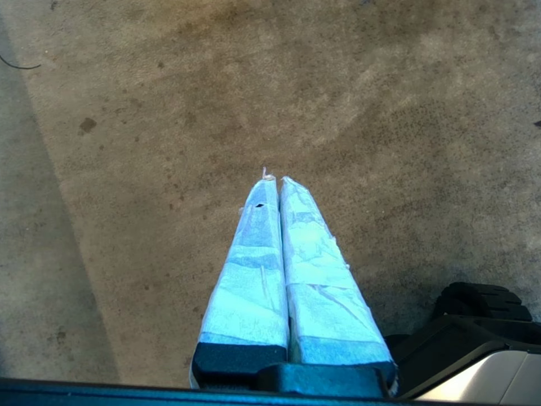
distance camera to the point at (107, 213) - 0.534 m
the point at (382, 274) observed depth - 0.576 m
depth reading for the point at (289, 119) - 0.544 m
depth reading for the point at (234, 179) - 0.544 m
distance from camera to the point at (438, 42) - 0.552 m
